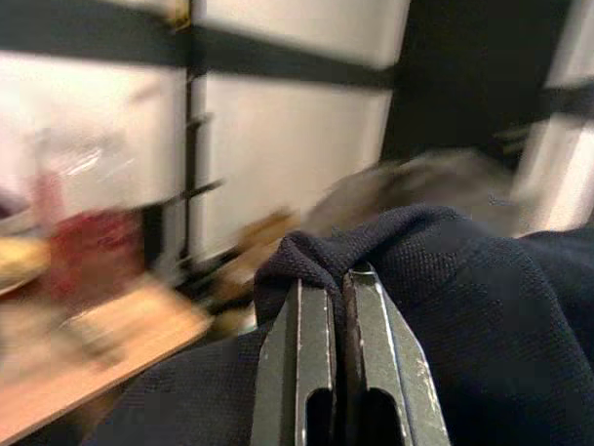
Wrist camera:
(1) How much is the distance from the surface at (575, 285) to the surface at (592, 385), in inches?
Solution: I'd say 1.3 inches.
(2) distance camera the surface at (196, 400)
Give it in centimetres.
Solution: Around 9.0 centimetres.
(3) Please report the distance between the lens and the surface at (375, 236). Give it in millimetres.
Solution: Roughly 102 millimetres.
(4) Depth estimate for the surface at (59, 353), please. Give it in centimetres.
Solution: The surface at (59, 353) sits about 51.9 centimetres away.
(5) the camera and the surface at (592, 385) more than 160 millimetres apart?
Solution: nope
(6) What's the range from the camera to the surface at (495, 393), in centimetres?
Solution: 8.7 centimetres.
